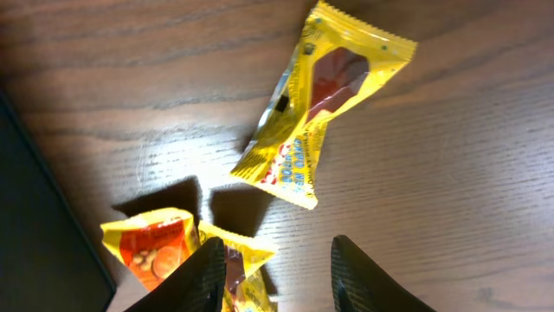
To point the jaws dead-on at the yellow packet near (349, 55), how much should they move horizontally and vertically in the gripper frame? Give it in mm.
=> right by 34, up by 59
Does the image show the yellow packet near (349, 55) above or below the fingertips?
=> above
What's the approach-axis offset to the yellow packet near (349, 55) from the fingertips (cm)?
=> 6.6
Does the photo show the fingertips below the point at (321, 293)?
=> no
